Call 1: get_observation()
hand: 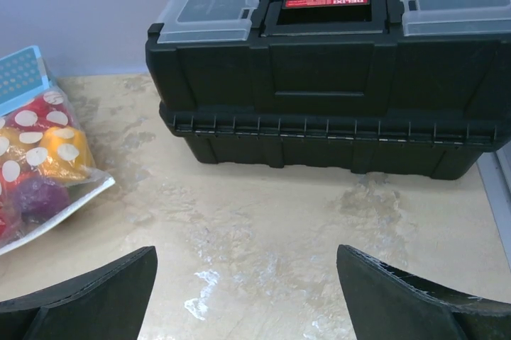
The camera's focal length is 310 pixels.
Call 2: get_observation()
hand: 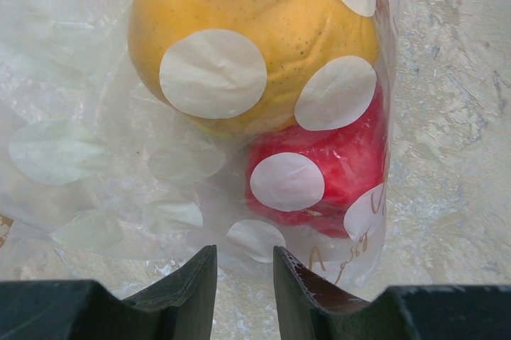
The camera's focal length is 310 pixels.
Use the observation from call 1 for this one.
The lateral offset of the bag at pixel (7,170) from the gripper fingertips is 329 millimetres to the left.
